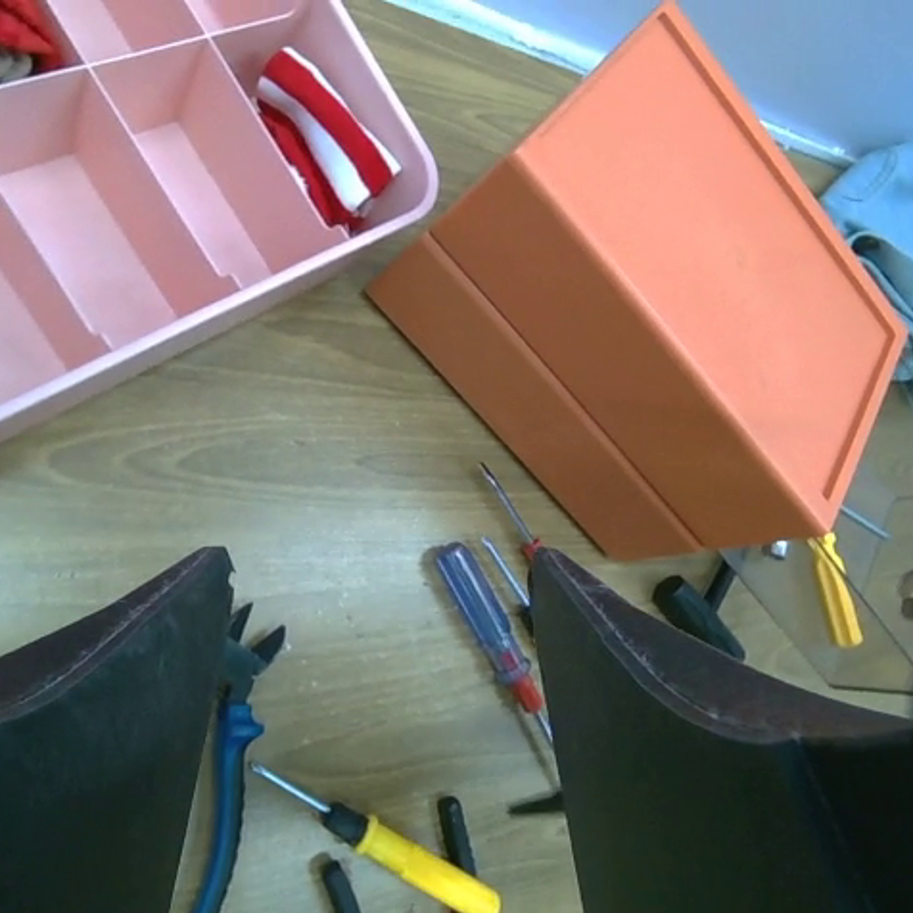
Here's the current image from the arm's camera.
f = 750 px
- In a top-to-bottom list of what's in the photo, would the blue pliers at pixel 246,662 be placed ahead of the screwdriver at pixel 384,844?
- Yes
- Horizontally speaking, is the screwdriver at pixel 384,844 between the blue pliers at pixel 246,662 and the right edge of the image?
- Yes
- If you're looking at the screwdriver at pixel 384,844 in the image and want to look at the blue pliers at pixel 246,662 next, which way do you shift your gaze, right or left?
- Left
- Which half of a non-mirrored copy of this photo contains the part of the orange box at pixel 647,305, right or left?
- Right
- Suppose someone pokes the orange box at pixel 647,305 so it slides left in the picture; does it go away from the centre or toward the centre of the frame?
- Toward the centre
